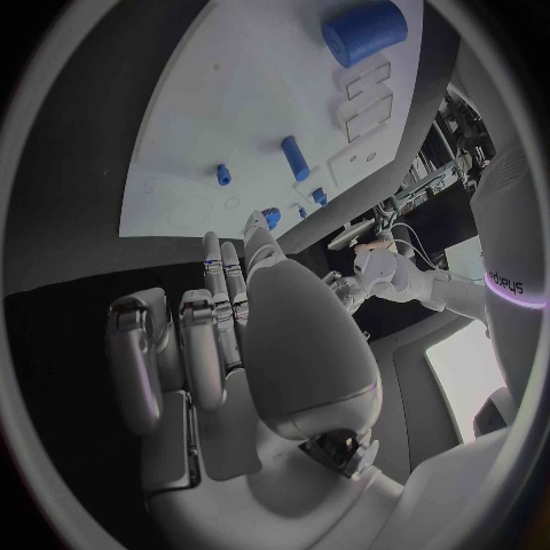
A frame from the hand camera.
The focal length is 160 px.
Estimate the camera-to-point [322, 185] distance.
approximately 0.265 m
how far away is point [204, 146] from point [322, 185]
approximately 0.226 m
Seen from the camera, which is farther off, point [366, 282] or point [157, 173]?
point [366, 282]
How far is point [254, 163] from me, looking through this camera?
approximately 0.159 m
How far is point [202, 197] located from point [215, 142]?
approximately 0.073 m
